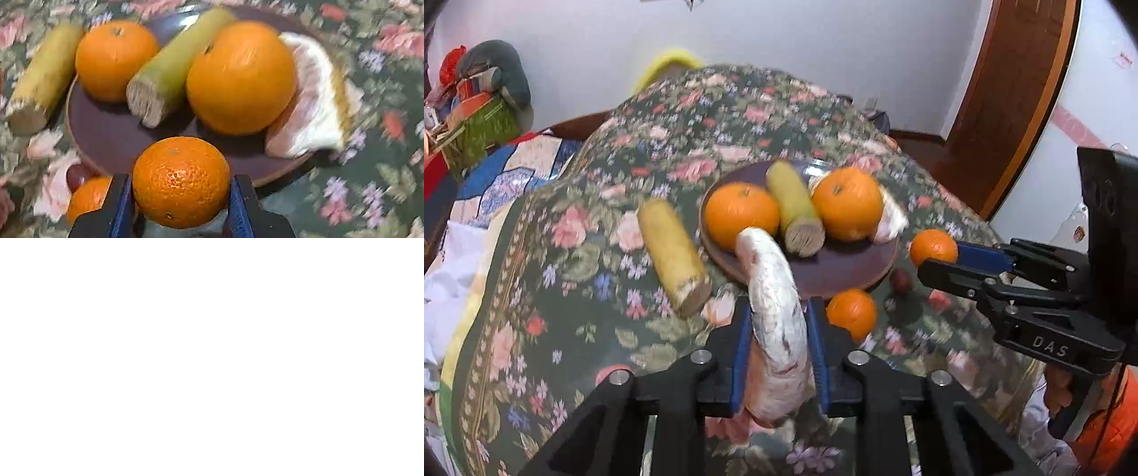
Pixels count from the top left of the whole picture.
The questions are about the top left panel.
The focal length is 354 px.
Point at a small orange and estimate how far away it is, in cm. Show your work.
Location: (181, 182)
Edges: (133, 173), (228, 191)
Size in pixels = sqrt((228 - 133)^2 + (191 - 173)^2) = 97 px
Physical size: about 3.2 cm
Distance = focal length * physical size / size in pixels = 354 * 3.2 / 97 = 11.7 cm
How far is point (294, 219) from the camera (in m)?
0.168
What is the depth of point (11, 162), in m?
0.225
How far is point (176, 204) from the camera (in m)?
0.105
